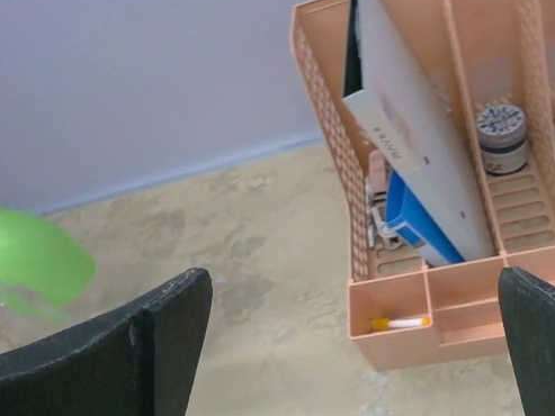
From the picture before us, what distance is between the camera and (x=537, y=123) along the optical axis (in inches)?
21.88

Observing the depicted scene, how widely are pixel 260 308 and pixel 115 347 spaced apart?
0.57 metres

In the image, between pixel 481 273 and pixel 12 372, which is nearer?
pixel 12 372

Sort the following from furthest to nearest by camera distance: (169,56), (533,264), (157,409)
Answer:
(169,56)
(533,264)
(157,409)

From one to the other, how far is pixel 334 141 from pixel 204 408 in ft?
1.16

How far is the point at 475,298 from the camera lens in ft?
1.57

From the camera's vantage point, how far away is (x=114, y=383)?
0.10 meters

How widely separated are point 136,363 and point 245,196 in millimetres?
712

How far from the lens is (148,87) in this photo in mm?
820

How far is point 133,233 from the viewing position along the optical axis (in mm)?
873

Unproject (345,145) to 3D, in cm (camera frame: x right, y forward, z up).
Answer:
(8.6, 61.1, 7.8)

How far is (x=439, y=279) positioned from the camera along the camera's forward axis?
478mm

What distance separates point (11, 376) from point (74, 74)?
823 millimetres

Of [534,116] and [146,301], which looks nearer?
[146,301]

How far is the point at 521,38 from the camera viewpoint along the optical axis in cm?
53.2

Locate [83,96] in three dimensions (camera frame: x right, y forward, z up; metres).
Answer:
(-0.303, 0.846, 0.178)

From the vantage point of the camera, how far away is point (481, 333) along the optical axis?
467mm

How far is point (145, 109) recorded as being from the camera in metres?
0.85

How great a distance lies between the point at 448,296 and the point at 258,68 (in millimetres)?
465

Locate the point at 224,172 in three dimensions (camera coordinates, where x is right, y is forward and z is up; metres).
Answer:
(-0.088, 0.881, 0.061)

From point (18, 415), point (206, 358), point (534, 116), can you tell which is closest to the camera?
point (18, 415)

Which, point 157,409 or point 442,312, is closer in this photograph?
point 157,409

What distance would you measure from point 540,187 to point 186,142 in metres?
0.59
